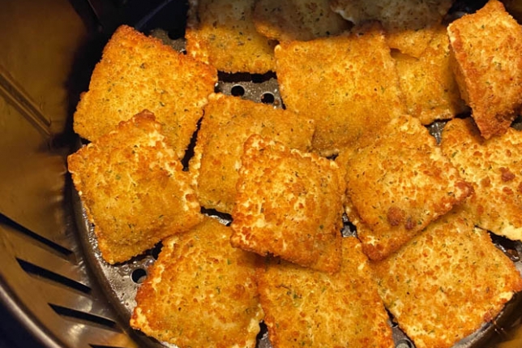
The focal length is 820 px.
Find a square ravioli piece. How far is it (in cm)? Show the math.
Pixel: (447, 283)
Endpoints: (395, 318), (498, 249)
Size in pixels = √((498 - 395)² + (318 - 249)²) = 124 px
Real size ≈ 5.0 cm
Distance from the camera = focal length · real size / size in pixels = 820 · 5.0 / 124 = 33.1 cm
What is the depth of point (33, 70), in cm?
32.3
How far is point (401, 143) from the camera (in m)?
0.338
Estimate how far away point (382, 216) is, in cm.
32.7
